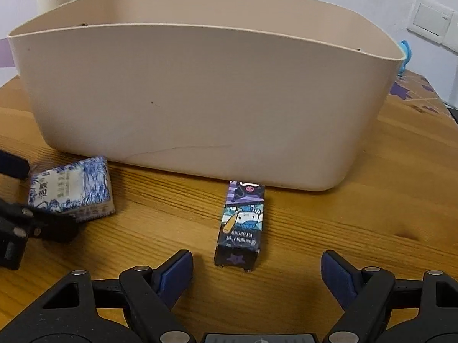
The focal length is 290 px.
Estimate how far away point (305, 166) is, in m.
0.192
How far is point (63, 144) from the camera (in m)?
0.197
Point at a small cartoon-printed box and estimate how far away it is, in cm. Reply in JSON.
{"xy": [238, 245], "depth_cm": 15.4}
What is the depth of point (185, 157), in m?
0.192
